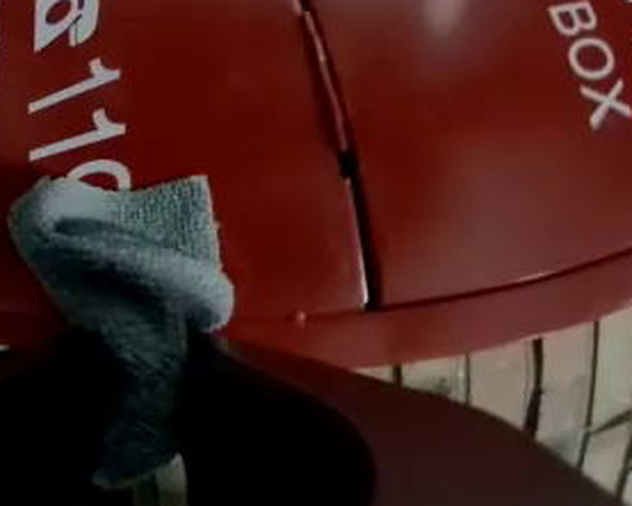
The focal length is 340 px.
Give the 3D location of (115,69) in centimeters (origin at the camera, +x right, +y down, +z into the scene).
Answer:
(-6.8, -6.6, 9.8)

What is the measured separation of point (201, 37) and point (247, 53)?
0.71 inches

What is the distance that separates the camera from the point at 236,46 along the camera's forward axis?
9.7 cm

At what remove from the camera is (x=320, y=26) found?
0.096 metres

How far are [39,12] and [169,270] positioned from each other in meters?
0.138

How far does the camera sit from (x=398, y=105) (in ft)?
0.320

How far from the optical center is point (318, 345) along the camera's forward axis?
10.5 centimetres

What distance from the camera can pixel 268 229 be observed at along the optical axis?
10.2cm

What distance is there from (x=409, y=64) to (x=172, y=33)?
3.09 inches

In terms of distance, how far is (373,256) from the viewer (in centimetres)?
10.2

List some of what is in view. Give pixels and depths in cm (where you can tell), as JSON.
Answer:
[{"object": "cloth", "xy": [117, 256], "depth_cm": 8.6}, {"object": "fire extinguisher box", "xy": [498, 71]}]

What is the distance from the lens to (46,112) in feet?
0.328

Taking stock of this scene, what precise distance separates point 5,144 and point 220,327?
12.1 cm

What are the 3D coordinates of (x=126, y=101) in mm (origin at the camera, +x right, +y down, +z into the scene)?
(-62, -52, 99)

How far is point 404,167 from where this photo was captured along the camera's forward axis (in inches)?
3.90
